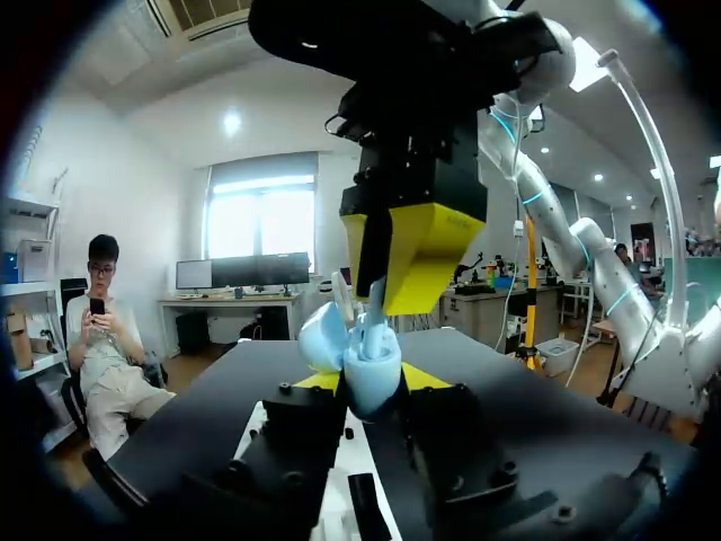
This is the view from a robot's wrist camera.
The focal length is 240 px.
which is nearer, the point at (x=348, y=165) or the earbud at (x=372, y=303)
earbud at (x=372, y=303)
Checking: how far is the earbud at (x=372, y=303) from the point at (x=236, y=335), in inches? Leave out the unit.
116.0
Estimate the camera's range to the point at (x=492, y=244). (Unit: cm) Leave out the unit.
290.5
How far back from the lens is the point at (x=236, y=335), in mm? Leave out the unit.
2451
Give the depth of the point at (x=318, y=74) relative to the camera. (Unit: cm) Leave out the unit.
145.6
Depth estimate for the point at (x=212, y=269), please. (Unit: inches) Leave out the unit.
87.0
